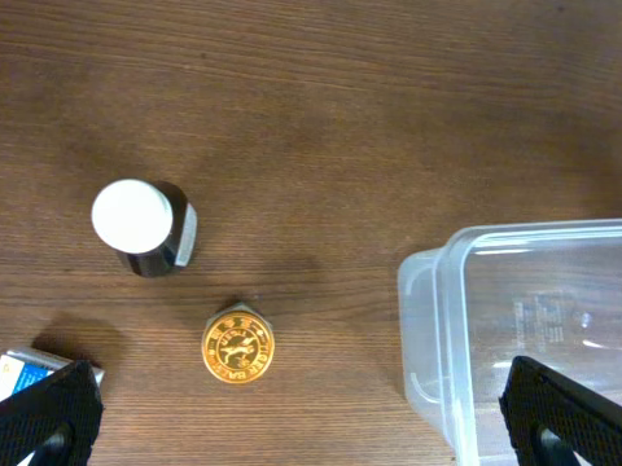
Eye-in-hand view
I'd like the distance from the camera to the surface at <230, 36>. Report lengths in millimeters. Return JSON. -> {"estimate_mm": 303}
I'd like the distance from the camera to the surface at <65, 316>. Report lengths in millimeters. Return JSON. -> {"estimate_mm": 265}
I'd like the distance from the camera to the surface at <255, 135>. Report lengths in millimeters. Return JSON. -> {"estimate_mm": 298}
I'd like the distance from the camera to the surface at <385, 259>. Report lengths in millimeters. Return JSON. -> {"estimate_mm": 305}
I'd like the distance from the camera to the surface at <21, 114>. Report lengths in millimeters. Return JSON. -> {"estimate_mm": 273}
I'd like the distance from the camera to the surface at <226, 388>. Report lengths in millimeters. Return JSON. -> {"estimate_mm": 277}
